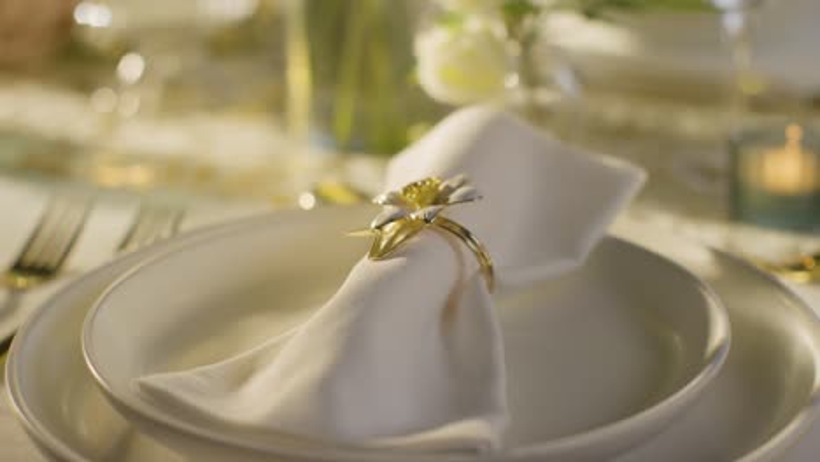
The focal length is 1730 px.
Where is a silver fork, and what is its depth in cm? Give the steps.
Location: (151, 226)
Edges: (118, 247), (181, 209)
Size in the image = √((181 - 118)² + (247 - 209)²) = 74 px
Physical size ≈ 3.6 cm
Distance = focal length · physical size / size in the image = 1730 · 3.6 / 74 = 84.2 cm
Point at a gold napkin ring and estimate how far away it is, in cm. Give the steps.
Location: (424, 216)
Edges: (354, 233), (482, 244)
Size in the image = √((482 - 354)² + (244 - 233)²) = 128 px
Physical size ≈ 4.9 cm
Distance = focal length · physical size / size in the image = 1730 · 4.9 / 128 = 66.2 cm
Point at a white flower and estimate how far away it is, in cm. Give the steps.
Location: (463, 62)
Edges: (417, 60), (508, 65)
Size in the image = √((508 - 417)² + (65 - 60)²) = 91 px
Physical size ≈ 4.8 cm
Distance = focal length · physical size / size in the image = 1730 · 4.8 / 91 = 91.3 cm
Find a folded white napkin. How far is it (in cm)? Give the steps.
Location: (421, 303)
Edges: (253, 429), (610, 160)
Size in the image = √((610 - 253)² + (429 - 160)²) = 447 px
Physical size ≈ 16.1 cm
Distance = focal length · physical size / size in the image = 1730 · 16.1 / 447 = 62.3 cm
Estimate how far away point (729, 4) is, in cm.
90.5
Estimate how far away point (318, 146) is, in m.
1.045
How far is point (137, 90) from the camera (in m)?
1.180
